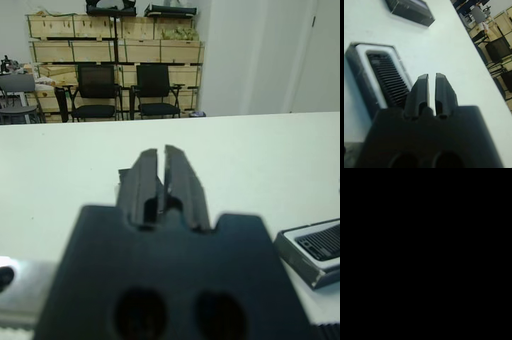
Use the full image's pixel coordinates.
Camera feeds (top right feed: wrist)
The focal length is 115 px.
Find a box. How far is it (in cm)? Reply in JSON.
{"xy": [357, 64], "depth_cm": 10.6}
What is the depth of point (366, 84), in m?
0.103
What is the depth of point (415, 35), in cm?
23.6
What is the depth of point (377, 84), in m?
0.105
